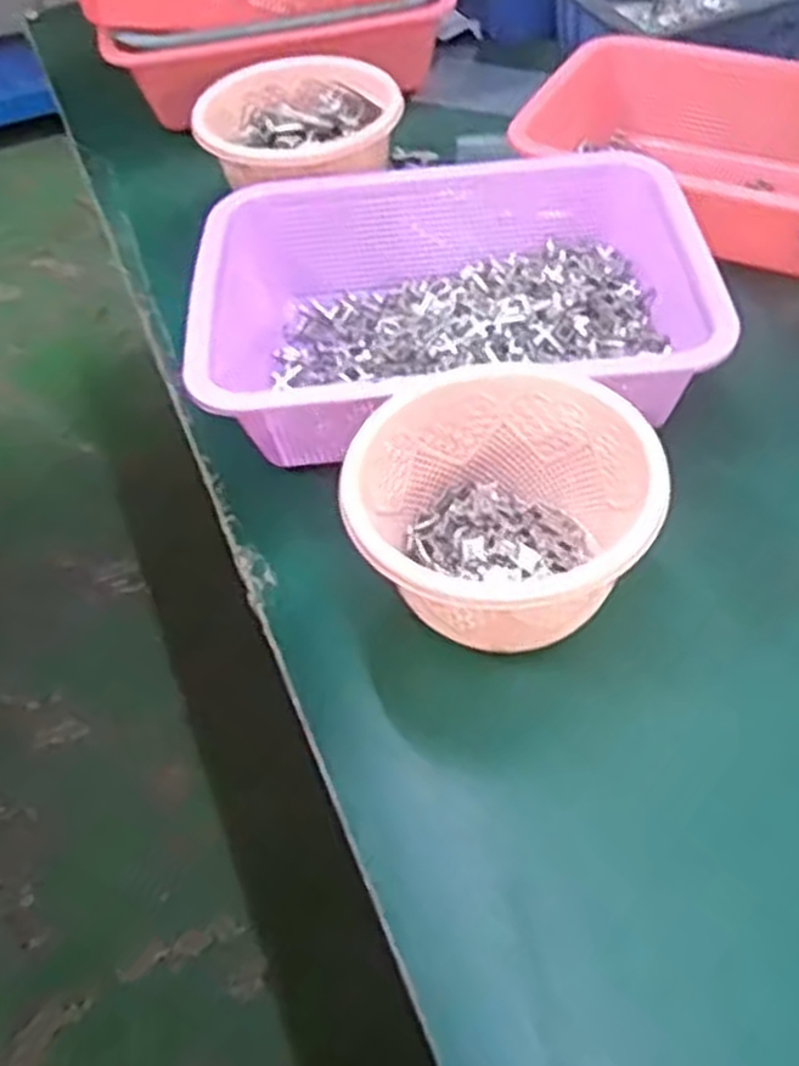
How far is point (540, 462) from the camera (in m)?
0.437
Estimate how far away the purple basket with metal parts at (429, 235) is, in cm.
59.5
